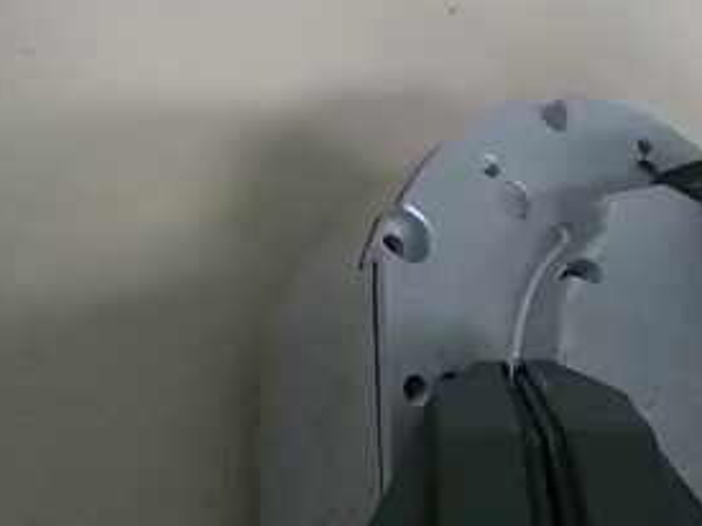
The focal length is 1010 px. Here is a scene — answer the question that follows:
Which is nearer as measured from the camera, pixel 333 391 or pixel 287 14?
pixel 333 391

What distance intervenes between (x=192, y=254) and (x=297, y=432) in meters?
0.028

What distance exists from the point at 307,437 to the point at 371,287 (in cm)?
1.9

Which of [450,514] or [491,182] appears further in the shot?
[491,182]

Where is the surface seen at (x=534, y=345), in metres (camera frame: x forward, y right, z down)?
(0.109, 0.020, 0.009)

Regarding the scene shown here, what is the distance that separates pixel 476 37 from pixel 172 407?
89 mm

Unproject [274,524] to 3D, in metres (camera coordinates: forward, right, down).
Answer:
(0.117, -0.009, 0.030)

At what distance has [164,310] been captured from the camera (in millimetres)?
123

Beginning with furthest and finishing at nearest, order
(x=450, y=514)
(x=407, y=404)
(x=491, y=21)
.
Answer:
(x=491, y=21) > (x=407, y=404) > (x=450, y=514)

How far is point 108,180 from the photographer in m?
0.124

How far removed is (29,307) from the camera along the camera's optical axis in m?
0.114

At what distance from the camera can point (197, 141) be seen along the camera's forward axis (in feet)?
0.439

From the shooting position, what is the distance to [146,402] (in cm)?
11.8

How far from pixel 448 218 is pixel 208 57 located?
0.151 ft

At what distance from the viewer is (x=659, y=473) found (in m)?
0.070

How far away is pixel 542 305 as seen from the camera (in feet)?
0.367

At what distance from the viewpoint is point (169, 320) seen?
0.404 feet

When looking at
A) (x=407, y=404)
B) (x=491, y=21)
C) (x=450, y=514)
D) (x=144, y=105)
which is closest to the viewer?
(x=450, y=514)

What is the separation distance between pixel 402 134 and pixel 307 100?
0.056ft

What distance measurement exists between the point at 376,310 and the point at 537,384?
0.021m

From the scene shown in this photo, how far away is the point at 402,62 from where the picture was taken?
0.529ft

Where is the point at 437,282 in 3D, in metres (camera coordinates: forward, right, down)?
(0.107, 0.009, 0.002)
